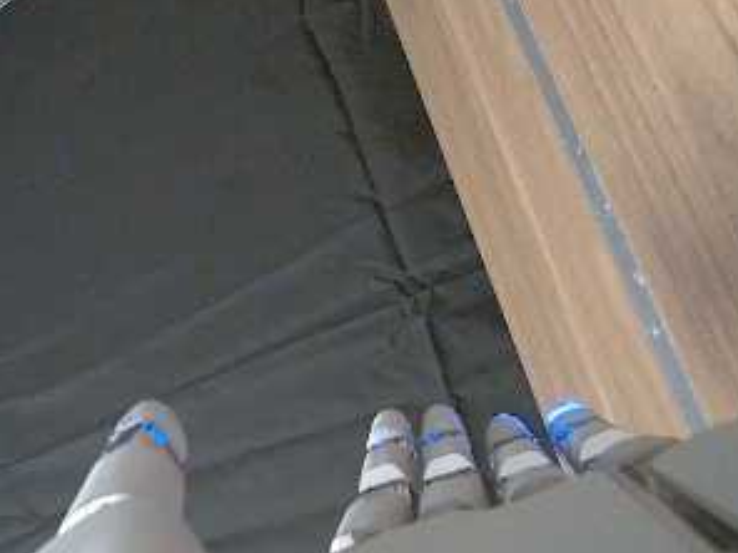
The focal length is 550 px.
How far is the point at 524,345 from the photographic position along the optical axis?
49.0 centimetres

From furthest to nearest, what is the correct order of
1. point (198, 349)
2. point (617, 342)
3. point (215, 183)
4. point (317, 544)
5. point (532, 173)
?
point (215, 183) → point (198, 349) → point (317, 544) → point (532, 173) → point (617, 342)

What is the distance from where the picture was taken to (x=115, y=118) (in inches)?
32.92

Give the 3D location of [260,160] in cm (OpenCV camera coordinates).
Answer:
(-14.8, -13.7, 75.0)

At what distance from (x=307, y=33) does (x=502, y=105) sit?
18.89 inches

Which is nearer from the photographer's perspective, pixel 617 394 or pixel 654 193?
pixel 654 193

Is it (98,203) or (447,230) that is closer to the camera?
(447,230)

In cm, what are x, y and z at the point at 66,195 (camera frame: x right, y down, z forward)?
(-46.6, -11.4, 82.1)

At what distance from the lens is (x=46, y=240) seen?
807 millimetres

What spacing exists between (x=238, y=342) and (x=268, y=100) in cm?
30.3

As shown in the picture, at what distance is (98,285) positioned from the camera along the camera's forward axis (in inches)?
29.99

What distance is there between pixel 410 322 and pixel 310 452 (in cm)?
18.3

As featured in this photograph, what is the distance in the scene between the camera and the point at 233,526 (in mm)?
628

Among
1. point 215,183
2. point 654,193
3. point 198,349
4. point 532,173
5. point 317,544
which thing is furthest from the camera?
point 215,183

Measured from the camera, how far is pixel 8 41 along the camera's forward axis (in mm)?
951

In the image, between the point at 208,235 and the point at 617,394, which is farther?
the point at 208,235

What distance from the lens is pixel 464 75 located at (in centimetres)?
44.2

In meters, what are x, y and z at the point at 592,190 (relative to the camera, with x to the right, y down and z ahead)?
(0.104, -0.035, 0.290)

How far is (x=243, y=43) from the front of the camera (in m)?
0.809

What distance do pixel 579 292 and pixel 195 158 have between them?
1.949 feet

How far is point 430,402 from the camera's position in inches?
24.24

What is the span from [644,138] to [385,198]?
1.526ft

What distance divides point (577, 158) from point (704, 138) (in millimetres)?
95
